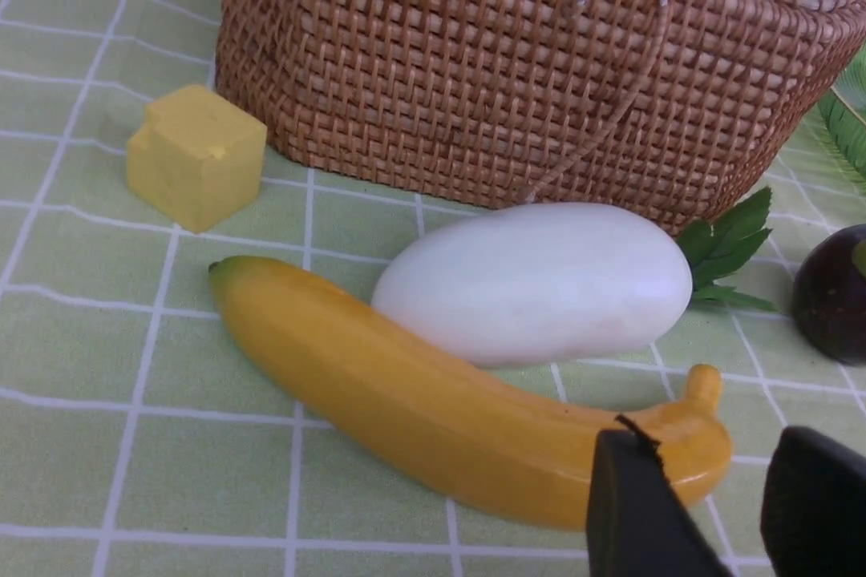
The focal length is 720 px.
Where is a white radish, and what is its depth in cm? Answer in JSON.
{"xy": [535, 281], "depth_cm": 24.7}
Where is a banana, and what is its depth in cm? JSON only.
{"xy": [391, 393], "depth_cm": 21.6}
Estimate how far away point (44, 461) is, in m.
0.207
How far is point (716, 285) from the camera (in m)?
0.335
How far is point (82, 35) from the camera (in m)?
0.347
